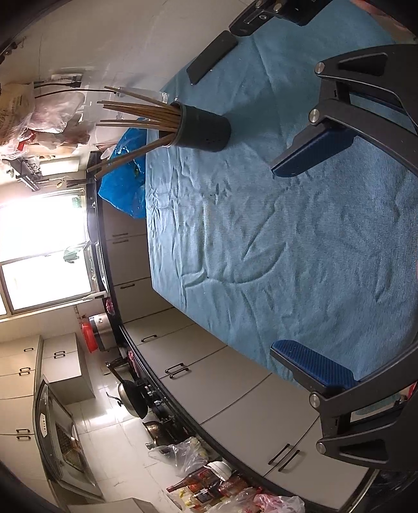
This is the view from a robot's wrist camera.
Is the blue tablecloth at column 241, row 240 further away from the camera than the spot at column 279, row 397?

No.

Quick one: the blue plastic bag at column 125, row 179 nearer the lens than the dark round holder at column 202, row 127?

No.

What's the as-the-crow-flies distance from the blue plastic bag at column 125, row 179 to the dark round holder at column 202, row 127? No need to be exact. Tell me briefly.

About 68 centimeters.

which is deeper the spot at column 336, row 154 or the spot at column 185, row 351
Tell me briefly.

The spot at column 185, row 351, by depth.

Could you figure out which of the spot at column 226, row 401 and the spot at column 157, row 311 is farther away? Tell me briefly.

The farther one is the spot at column 157, row 311.

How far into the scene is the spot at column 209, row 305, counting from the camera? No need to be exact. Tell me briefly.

Maybe 42 centimeters.

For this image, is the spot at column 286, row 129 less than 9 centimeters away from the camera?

No.

